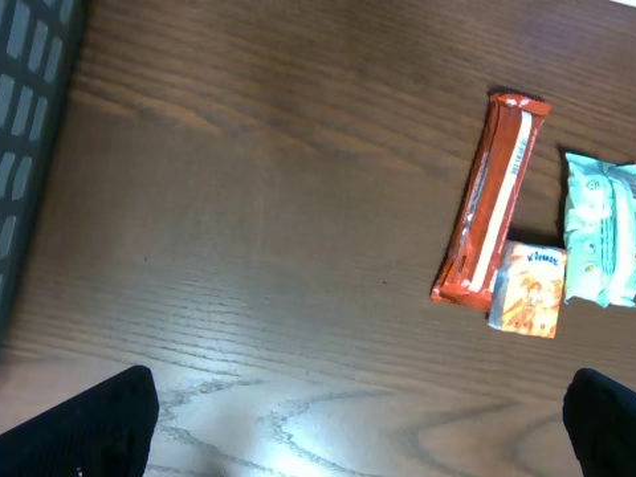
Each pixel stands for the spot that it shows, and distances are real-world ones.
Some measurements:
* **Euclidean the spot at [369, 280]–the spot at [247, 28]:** 21 centimetres
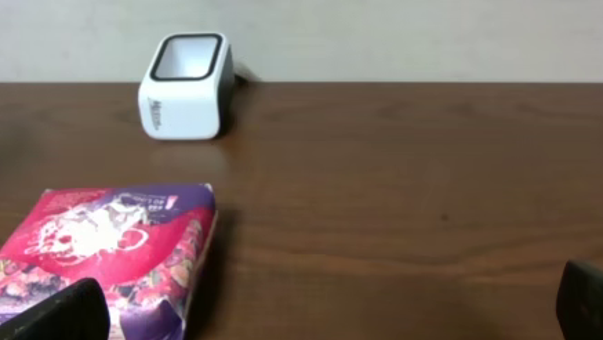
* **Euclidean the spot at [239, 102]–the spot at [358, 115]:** 16 centimetres
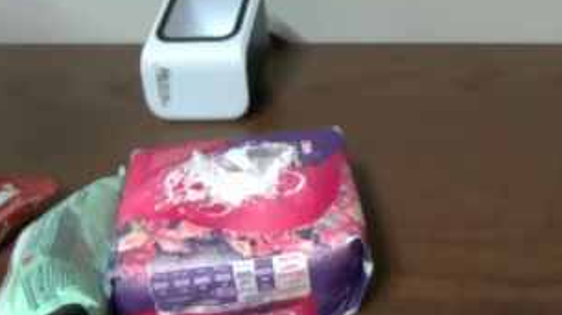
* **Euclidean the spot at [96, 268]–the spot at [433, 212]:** 20 centimetres
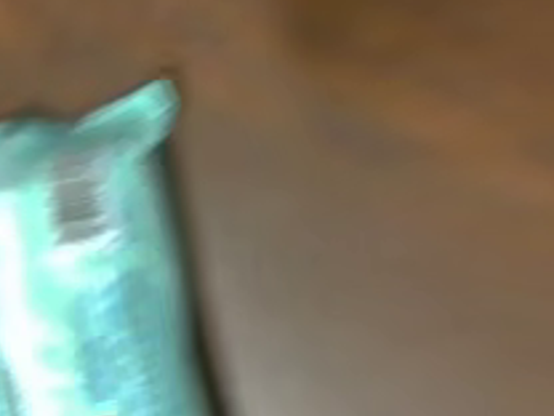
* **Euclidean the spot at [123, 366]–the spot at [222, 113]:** 7 centimetres
